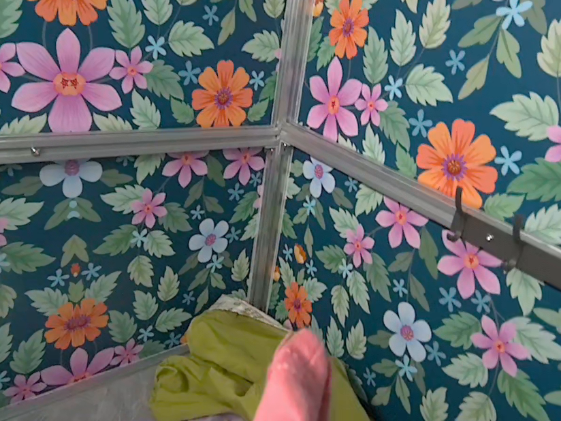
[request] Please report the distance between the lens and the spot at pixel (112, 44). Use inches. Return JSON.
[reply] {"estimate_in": 25.8}
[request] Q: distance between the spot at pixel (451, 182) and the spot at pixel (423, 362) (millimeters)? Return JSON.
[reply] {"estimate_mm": 271}
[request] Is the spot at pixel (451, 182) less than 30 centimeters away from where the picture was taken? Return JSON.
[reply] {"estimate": false}
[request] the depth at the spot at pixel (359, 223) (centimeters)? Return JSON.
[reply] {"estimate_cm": 77.9}
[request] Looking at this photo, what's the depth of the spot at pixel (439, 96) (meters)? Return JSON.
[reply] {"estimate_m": 0.627}
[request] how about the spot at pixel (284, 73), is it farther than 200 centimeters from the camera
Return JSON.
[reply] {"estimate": false}
